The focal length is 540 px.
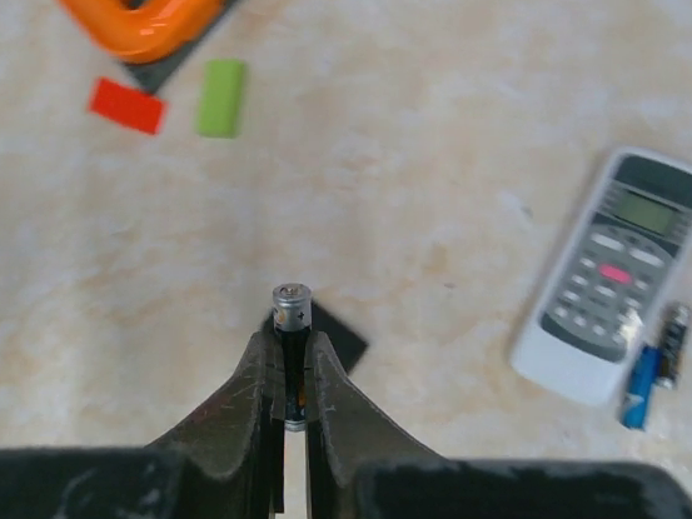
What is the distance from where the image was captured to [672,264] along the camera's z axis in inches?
10.94

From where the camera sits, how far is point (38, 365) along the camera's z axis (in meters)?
0.384

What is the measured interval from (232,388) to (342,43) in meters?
0.302

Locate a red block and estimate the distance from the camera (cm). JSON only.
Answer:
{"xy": [127, 104], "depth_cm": 36.6}

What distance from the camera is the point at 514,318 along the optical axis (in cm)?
30.9

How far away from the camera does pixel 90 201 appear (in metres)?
0.388

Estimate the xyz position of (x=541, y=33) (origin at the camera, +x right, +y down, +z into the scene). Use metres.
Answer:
(0.113, -0.132, 0.323)

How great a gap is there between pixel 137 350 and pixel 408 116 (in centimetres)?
23.9

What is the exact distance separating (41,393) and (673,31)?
466 millimetres

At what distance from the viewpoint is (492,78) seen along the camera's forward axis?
327 mm

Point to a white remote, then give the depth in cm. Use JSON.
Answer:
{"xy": [613, 273], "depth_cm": 28.3}

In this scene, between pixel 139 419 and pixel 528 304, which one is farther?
pixel 139 419

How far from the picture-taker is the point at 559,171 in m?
0.312

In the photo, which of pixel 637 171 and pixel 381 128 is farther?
pixel 381 128

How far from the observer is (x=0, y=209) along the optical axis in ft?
1.340

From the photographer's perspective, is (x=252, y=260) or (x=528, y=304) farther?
(x=252, y=260)

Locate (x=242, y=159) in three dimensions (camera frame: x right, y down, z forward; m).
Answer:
(-0.070, -0.067, 0.361)

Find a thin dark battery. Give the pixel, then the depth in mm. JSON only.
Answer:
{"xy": [289, 317], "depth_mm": 134}

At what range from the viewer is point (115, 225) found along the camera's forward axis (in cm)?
38.1

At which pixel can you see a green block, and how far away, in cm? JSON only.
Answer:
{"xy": [220, 96], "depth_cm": 35.5}

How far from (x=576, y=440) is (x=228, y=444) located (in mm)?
270
